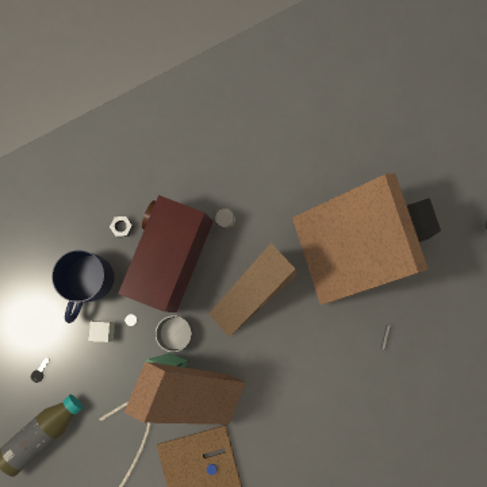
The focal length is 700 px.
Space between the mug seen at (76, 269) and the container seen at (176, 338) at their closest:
10.1 cm
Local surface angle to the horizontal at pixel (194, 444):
1 deg
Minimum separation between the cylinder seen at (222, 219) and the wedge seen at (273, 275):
8.1 cm
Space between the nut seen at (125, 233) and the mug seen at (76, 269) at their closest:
4.1 cm
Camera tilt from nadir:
8 deg
